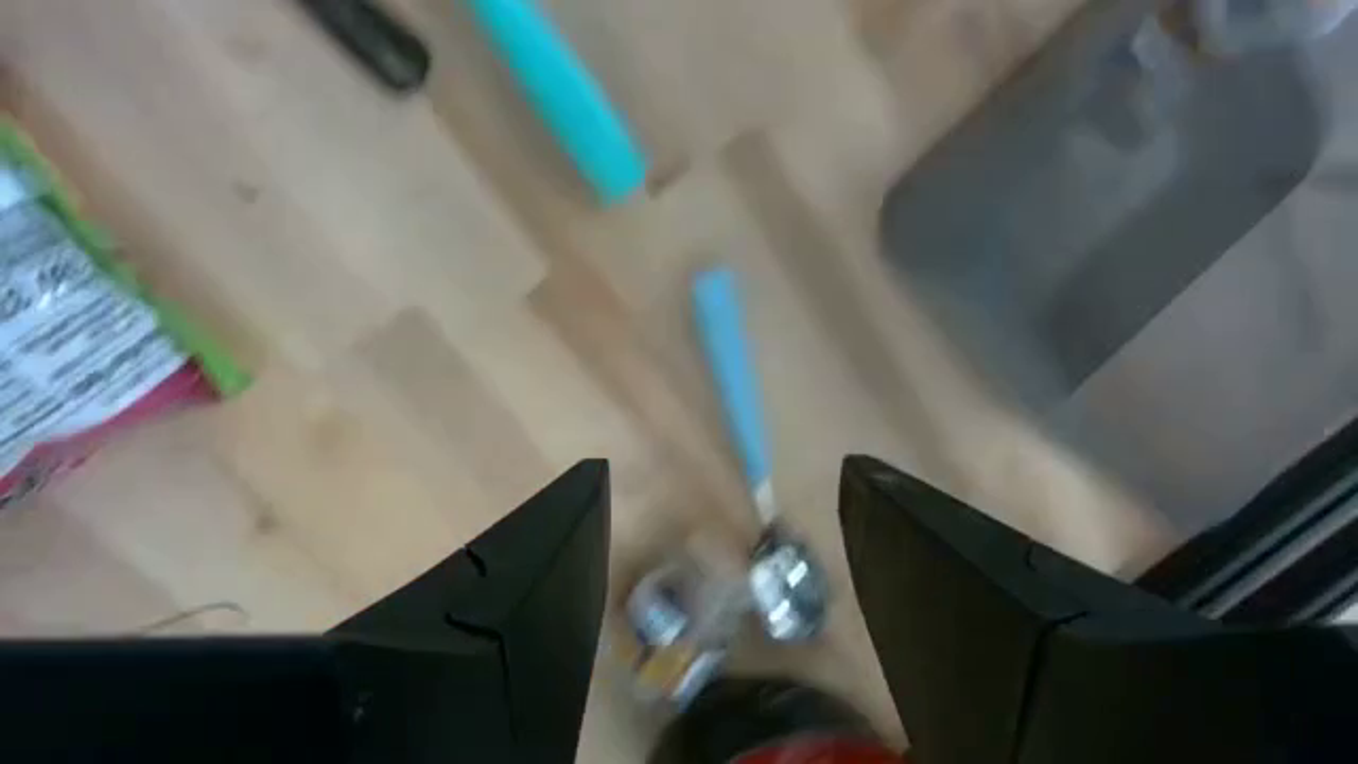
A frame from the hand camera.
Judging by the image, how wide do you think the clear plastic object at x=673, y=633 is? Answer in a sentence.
In reality, the clear plastic object at x=673, y=633 is 6.1 cm wide.
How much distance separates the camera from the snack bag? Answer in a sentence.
The photo places the snack bag at a depth of 18.9 cm.
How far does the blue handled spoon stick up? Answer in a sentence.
As it sits, the blue handled spoon is 1.6 cm tall.
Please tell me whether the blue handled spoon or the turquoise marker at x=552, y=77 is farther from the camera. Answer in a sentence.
Between the blue handled spoon and the turquoise marker at x=552, y=77, the greater distance from the camera belongs to the blue handled spoon.
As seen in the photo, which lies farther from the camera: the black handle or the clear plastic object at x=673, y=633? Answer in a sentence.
Given the black handle and the clear plastic object at x=673, y=633, the farther one from the lens is the clear plastic object.
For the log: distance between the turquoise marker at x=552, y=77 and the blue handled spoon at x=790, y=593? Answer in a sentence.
From the turquoise marker at x=552, y=77 to the blue handled spoon at x=790, y=593 it is 21.2 cm.
